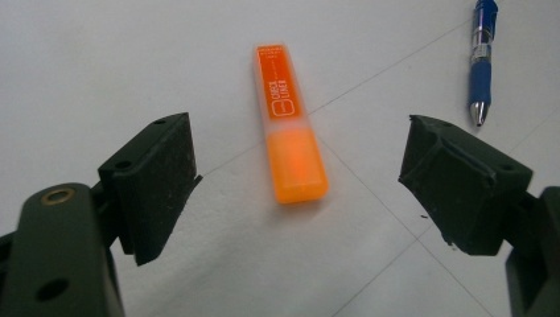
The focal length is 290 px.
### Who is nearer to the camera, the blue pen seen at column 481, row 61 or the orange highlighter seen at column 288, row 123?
The orange highlighter is nearer the lens.

